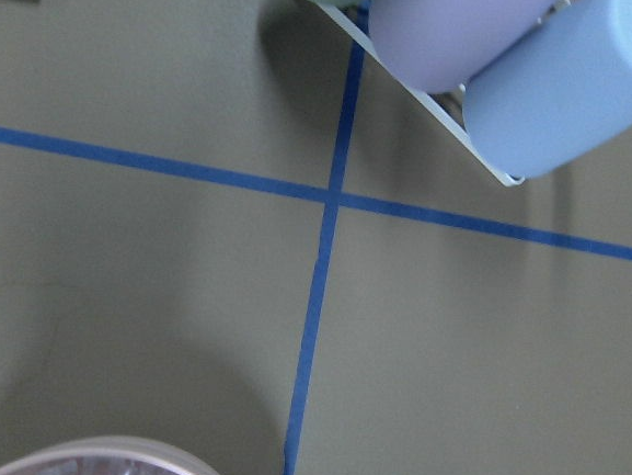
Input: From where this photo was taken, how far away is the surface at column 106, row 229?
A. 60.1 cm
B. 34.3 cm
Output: B
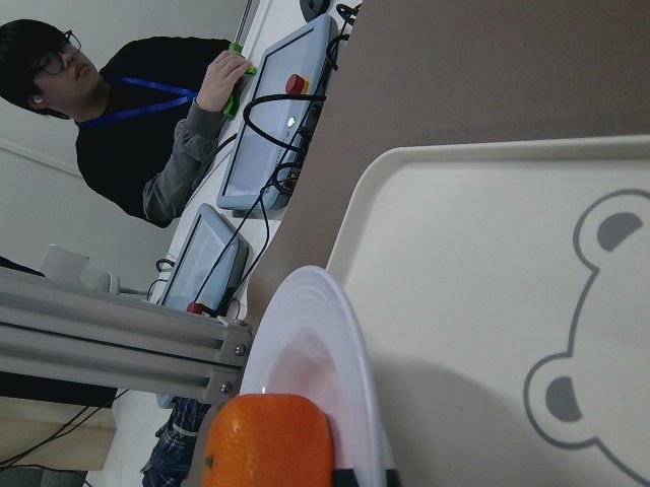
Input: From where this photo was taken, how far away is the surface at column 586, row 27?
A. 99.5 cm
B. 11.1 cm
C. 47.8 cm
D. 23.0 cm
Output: D
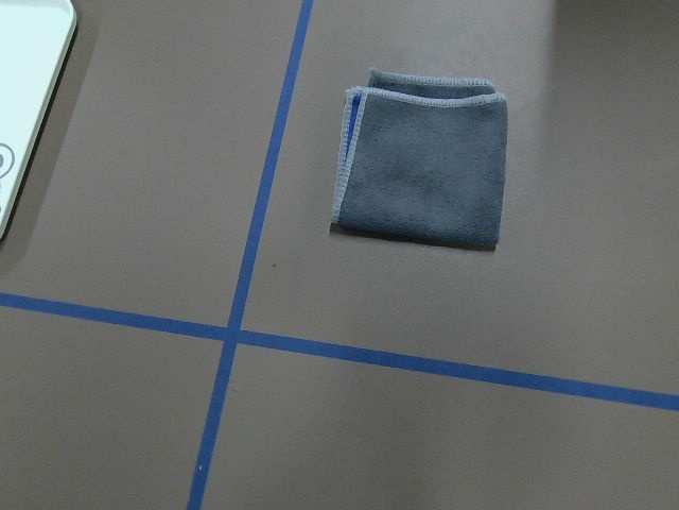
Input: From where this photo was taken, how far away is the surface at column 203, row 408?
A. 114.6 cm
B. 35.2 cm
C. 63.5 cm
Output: B
